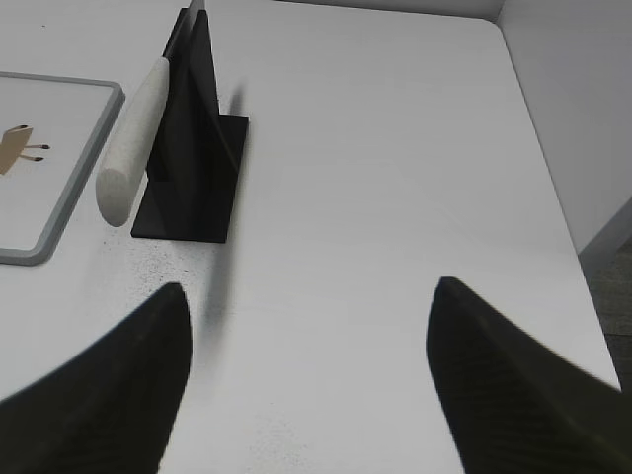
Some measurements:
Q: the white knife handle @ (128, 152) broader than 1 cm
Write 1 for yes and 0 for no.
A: 1
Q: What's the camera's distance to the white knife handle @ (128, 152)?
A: ~26.0 cm
